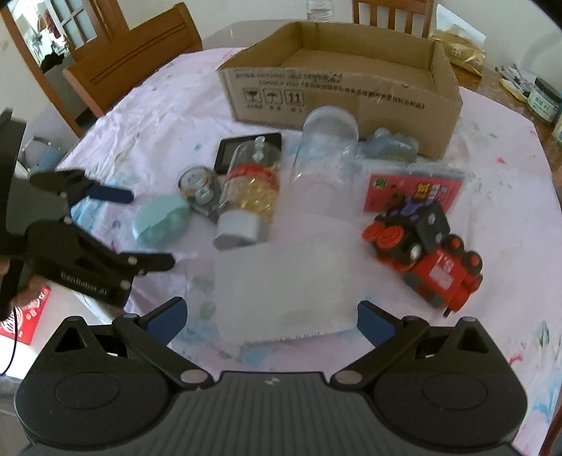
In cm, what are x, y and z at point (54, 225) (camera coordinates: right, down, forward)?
(-15.6, -1.1, 13.9)

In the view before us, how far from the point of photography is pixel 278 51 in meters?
0.32

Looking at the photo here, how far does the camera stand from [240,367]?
16.5 centimetres

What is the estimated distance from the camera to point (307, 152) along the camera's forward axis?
0.649 ft

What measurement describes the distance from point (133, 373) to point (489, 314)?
0.23 meters

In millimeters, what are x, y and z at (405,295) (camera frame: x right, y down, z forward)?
(99, 41, 171)

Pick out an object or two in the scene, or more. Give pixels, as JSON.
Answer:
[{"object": "white block", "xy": [281, 291]}]

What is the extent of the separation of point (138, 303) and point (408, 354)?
203 millimetres

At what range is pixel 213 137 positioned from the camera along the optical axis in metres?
0.29

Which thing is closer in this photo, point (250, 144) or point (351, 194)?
point (351, 194)

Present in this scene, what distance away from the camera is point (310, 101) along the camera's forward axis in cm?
23.3

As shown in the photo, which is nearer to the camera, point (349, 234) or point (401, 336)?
point (401, 336)

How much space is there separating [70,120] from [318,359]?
197.6 centimetres

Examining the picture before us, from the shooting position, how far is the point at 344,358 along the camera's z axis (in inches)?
6.23

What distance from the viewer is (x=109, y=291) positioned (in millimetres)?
138

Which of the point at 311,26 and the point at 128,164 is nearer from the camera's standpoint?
the point at 128,164

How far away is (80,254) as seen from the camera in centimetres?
13.6

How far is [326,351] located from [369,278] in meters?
0.06
